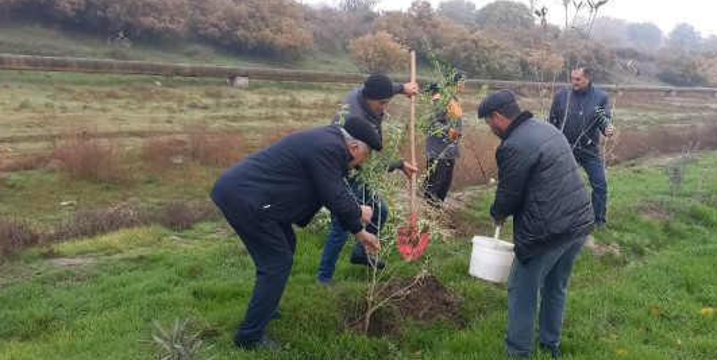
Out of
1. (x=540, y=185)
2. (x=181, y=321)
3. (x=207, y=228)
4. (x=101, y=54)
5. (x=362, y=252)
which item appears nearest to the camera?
(x=540, y=185)

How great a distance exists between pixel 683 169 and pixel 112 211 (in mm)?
11174

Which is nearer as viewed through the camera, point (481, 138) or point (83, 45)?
point (481, 138)

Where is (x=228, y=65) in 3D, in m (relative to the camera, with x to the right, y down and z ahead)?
(-5.05, -4.49, 24.75)

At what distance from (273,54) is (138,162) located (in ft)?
53.3

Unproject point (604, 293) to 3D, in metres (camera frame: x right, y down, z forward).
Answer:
(2.34, 1.08, 5.94)

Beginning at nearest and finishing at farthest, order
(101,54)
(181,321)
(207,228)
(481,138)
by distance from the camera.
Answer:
(181,321) < (207,228) < (481,138) < (101,54)

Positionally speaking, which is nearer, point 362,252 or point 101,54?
point 362,252

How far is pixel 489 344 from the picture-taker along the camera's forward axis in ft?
15.2

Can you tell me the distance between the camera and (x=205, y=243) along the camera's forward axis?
7731 mm

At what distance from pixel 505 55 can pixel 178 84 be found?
541 inches

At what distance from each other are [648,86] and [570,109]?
3495 cm

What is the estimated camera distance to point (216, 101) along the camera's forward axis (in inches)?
723

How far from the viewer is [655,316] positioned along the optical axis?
218 inches

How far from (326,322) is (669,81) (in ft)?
161

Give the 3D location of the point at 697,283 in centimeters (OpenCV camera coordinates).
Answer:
(346, 106, 634)

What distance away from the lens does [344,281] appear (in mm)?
5827

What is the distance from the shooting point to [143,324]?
4944 mm

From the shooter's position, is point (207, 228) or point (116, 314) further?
point (207, 228)

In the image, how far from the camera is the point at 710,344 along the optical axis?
4.94 metres

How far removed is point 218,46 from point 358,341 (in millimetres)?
24082

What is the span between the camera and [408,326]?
4987 millimetres

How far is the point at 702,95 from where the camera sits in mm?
42203
